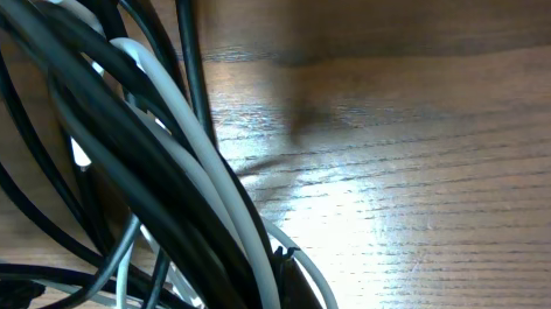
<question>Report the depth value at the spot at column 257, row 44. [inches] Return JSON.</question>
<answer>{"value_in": 4.5}</answer>
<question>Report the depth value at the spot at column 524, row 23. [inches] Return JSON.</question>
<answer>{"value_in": 4.1}</answer>
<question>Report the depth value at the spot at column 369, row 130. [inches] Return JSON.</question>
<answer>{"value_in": 4.7}</answer>
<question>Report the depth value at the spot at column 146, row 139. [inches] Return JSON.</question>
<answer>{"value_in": 2.7}</answer>
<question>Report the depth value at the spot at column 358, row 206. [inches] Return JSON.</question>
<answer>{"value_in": 5.1}</answer>
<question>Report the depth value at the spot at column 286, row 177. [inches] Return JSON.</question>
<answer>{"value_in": 5.1}</answer>
